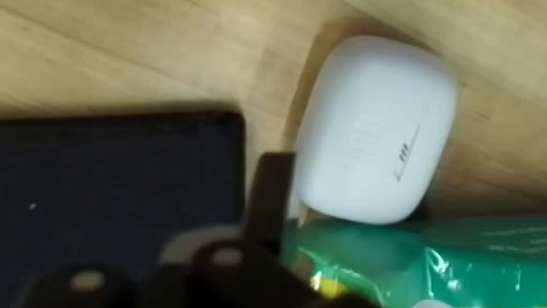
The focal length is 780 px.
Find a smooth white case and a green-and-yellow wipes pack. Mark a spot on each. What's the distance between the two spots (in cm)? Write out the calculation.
Smooth white case: at (377, 133), depth ≈ 24.9 cm
Green-and-yellow wipes pack: at (541, 288), depth ≈ 26.3 cm
Offset across the image ≈ 7.6 cm
Depth offset = 26.3 - 24.9 = 1.4 cm
Straight-line distance = sqrt(offset across the image^2 + depth offset^2) = sqrt(7.6^2 + 1.4^2) = 7.7 cm
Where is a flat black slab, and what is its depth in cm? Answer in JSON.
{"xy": [43, 243], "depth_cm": 25.0}
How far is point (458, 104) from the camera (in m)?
0.29
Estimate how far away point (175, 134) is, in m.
0.25
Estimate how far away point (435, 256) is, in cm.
25.8
